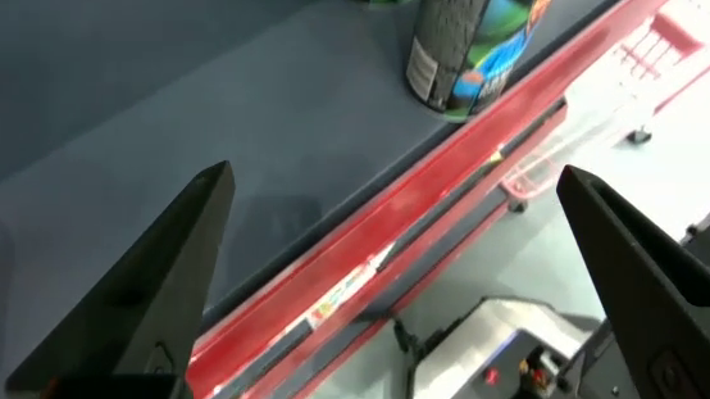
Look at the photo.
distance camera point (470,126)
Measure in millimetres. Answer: Approx. 269 millimetres
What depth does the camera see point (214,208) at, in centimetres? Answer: Approx. 11.5 centimetres
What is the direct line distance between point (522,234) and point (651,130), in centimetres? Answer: Approx. 62.9 centimetres
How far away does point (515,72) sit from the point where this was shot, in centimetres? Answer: Approx. 28.5 centimetres
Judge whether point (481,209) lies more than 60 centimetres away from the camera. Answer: Yes
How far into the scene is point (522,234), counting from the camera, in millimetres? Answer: Approx. 1258 millimetres
